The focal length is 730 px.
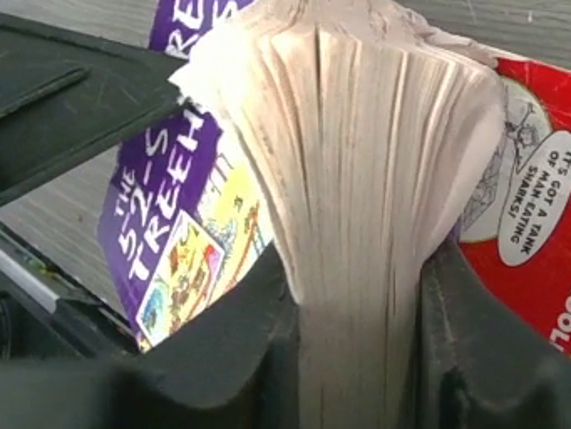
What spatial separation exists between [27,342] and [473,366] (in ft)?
1.191

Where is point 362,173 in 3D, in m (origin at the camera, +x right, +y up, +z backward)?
(0.012, 0.006, -0.109)

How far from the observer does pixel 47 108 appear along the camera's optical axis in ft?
0.738

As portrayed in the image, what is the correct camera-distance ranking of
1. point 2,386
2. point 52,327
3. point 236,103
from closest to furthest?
point 2,386
point 236,103
point 52,327

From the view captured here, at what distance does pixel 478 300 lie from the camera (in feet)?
0.328

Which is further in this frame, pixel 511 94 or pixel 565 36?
pixel 565 36

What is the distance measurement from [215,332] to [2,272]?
0.389 m

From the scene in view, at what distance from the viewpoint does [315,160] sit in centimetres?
10.8

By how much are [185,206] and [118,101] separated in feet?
0.126

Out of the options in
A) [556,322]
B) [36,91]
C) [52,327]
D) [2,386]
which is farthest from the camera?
[52,327]

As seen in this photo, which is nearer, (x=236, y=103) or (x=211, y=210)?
(x=236, y=103)

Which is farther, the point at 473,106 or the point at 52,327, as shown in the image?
the point at 52,327

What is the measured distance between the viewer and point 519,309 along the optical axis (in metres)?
0.174

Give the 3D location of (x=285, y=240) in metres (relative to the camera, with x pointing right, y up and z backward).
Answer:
(0.000, -0.004, -0.109)

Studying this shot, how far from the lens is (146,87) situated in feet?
0.752

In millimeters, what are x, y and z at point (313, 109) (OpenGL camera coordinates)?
(4, 16, -107)

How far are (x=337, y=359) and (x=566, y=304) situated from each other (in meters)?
0.079

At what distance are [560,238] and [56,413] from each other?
5.94 inches

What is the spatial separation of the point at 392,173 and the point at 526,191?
78 mm

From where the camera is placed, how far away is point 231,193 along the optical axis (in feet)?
0.713

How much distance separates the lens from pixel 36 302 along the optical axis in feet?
1.369

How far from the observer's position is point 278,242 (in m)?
0.109

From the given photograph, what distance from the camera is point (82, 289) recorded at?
401mm
